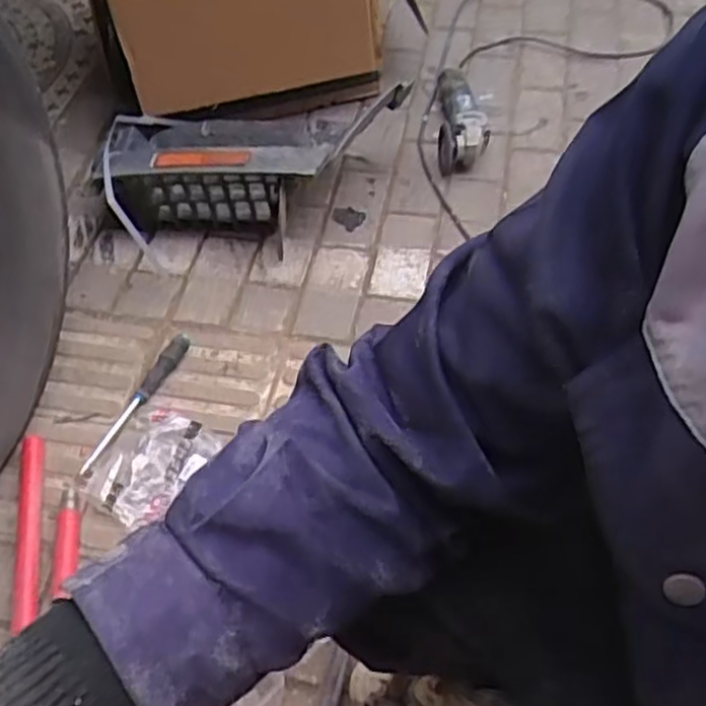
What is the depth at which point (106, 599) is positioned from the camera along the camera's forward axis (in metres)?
0.310

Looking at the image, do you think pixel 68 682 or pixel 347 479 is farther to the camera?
pixel 347 479

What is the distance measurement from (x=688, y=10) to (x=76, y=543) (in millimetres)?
1567

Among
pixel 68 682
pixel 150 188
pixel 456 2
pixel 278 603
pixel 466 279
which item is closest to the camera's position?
pixel 68 682

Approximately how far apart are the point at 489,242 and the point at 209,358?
84.0 centimetres

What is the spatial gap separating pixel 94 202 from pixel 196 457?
568mm

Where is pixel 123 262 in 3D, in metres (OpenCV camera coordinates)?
(-0.395, -0.156, 1.296)

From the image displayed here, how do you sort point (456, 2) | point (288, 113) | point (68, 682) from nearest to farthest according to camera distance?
point (68, 682)
point (288, 113)
point (456, 2)

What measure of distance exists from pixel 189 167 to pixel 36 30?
2.952ft

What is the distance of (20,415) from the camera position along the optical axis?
1.066m

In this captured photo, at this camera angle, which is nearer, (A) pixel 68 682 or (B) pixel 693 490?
(B) pixel 693 490

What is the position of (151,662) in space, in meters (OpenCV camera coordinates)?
(-0.081, 0.124, 0.303)

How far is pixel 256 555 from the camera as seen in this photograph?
330 mm

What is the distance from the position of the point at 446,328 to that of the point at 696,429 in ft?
0.426

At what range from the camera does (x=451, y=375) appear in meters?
0.340

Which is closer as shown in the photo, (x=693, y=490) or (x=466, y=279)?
(x=693, y=490)

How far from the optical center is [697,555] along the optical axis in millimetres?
263

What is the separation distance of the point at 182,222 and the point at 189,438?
44.0 cm

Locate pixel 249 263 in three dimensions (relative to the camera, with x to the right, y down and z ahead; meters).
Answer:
(-0.172, -0.149, 1.250)

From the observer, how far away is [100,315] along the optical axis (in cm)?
122.1

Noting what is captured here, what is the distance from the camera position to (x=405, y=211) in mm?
1285

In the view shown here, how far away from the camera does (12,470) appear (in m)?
1.047

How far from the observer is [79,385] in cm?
113.3
